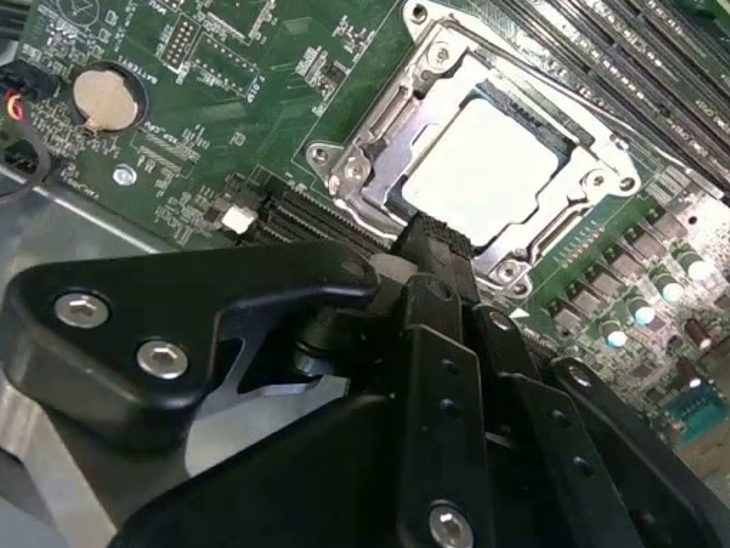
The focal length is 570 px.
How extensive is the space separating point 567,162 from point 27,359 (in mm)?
172

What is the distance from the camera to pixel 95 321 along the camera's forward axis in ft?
0.24

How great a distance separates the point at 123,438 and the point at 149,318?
1.6 cm

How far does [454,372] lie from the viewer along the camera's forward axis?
0.09 m

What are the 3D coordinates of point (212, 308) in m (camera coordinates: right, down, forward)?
(-0.023, 0.005, 0.086)

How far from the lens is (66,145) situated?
0.20 m

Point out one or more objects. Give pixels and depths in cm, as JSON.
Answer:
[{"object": "motherboard", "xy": [225, 25], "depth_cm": 18.0}, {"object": "cpu", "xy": [488, 168], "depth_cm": 19.3}]

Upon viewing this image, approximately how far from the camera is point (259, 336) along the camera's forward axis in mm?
98

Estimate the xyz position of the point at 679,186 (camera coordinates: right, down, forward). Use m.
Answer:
(0.115, -0.032, 0.202)

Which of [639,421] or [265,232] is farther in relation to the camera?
[265,232]

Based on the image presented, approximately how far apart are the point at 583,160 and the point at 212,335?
0.15m

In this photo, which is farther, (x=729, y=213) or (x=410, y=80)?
(x=729, y=213)

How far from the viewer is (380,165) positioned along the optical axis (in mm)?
195

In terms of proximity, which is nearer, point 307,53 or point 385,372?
point 385,372

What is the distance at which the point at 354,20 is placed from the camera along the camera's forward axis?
0.583 ft

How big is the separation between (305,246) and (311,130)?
0.315 feet

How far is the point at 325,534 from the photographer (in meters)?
0.06

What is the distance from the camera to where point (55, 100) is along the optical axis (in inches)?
7.71
